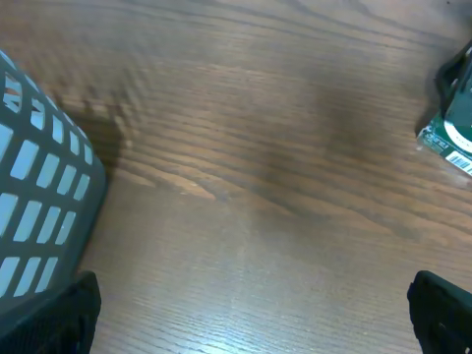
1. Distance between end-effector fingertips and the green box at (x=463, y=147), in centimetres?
25.8 centimetres
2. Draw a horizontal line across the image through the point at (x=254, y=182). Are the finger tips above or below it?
below
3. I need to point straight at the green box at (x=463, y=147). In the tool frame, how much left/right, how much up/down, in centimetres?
18.0 centimetres right and 2.3 centimetres down
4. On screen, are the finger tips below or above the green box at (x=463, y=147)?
below
